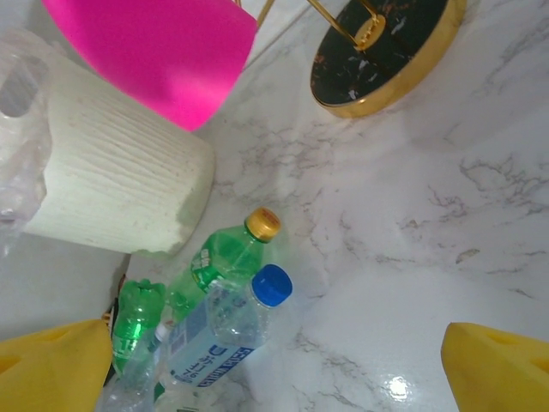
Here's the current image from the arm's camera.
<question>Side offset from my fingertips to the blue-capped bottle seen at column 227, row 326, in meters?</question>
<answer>0.04 m to the left</answer>
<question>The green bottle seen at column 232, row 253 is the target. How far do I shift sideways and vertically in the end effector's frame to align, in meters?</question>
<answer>0.04 m to the left / 0.10 m down</answer>
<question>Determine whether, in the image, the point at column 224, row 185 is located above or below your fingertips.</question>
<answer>above</answer>
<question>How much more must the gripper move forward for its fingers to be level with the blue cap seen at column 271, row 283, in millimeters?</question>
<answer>roughly 151 mm</answer>
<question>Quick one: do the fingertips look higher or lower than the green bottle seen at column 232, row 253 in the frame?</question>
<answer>lower</answer>
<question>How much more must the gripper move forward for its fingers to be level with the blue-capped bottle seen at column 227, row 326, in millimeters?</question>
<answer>roughly 139 mm</answer>
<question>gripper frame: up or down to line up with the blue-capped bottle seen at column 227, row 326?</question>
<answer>down</answer>
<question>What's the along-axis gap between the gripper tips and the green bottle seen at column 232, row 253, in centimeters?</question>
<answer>roughly 20 cm</answer>
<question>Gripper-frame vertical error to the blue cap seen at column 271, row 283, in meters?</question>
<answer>0.10 m down</answer>
